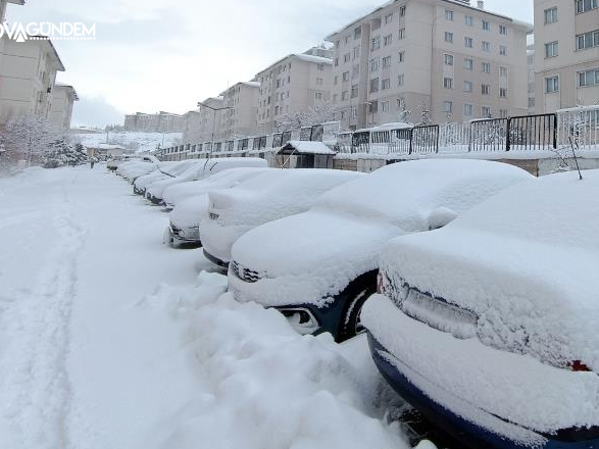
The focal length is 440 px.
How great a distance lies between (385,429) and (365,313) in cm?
66

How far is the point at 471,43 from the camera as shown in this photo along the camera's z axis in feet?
152

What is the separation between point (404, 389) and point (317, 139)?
1929 cm

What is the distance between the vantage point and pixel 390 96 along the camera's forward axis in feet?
154

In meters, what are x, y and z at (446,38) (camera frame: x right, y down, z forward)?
(15.72, -19.85, 45.43)

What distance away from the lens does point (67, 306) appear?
4.88 m

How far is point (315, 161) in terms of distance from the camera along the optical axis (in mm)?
17371

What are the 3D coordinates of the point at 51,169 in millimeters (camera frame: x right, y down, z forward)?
(-23692, -5275, 44750)

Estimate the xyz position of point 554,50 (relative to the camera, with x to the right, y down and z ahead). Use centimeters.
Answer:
(1768, -1206, 2883)

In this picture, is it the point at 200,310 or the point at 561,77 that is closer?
the point at 200,310

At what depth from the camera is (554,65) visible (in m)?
28.7

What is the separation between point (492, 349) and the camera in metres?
1.81

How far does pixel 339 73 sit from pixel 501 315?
58.1m

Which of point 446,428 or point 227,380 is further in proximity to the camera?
point 227,380

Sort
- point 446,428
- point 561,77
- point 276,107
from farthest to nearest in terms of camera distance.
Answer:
point 276,107 → point 561,77 → point 446,428

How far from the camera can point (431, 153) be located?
44.1 feet

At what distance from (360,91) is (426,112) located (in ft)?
42.1

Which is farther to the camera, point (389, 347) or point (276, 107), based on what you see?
point (276, 107)

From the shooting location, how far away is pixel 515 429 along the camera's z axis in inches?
66.6

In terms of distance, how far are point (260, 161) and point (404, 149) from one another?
5.09 metres

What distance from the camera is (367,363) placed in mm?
3034

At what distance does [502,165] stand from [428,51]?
45.9 metres

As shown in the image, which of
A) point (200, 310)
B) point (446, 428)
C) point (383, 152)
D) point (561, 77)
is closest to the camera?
point (446, 428)
